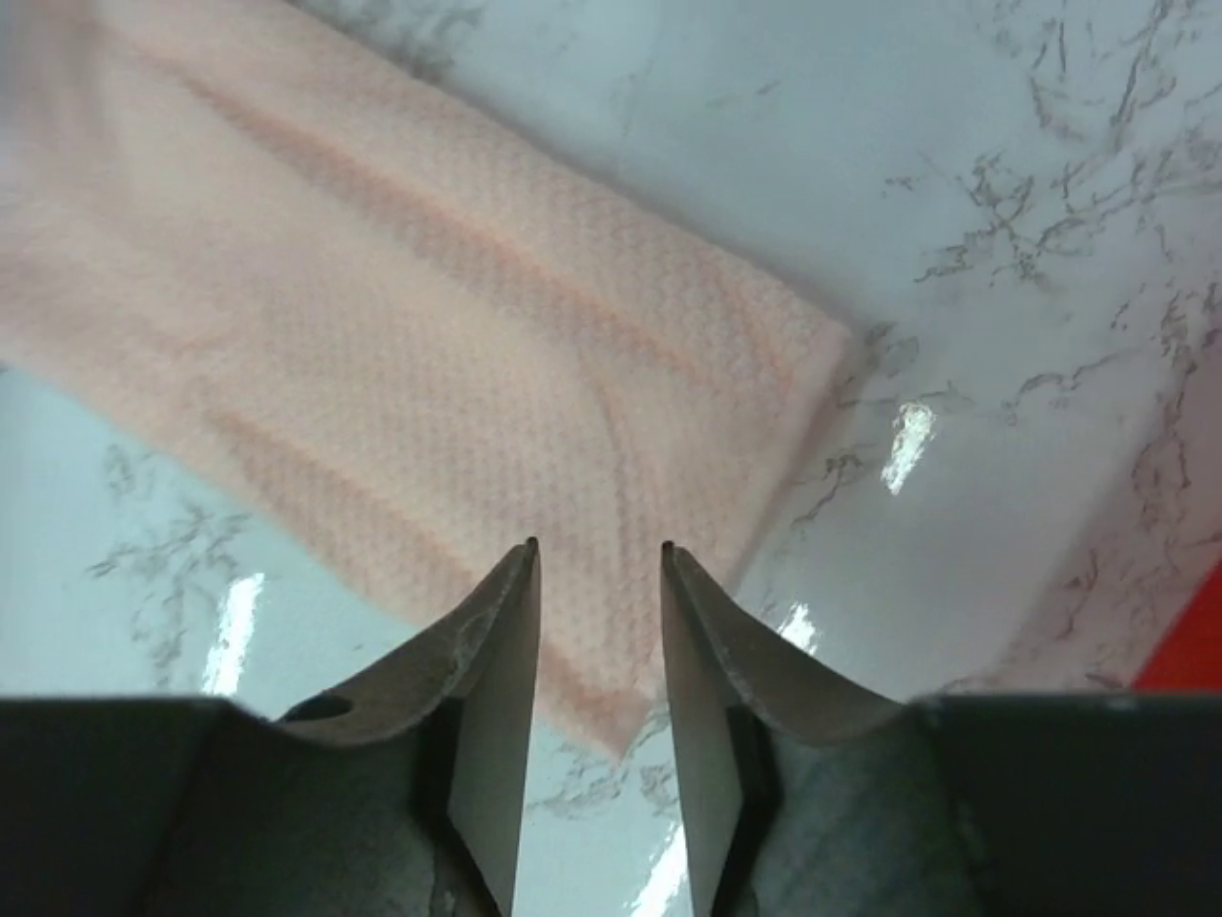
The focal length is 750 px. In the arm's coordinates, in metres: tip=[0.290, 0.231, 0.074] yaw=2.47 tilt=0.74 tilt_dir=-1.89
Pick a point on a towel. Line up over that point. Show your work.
Towel: at (426, 344)
Where the gripper would land: (658, 503)
Error right in the picture ~ -0.066 m
Error up in the picture ~ 0.042 m
Picture right, in the arm's axes = (cos(yaw), sin(yaw)) = (cos(2.47), sin(2.47)) = (-0.783, 0.622)
Picture up, in the arm's axes = (-sin(yaw), cos(yaw)) = (-0.622, -0.783)
Move = error right * picture right + error up * picture up = -0.066 * (-0.783, 0.622) + 0.042 * (-0.622, -0.783) = (0.026, -0.074) m
Target = tip + move = (0.290, 0.231) + (0.026, -0.074) = (0.316, 0.157) m
Length of the move = sqrt(0.026**2 + (-0.074)**2) = 0.078 m
Lined up to begin with (within 0.02 m)? 0.078 >= 0.02, so no
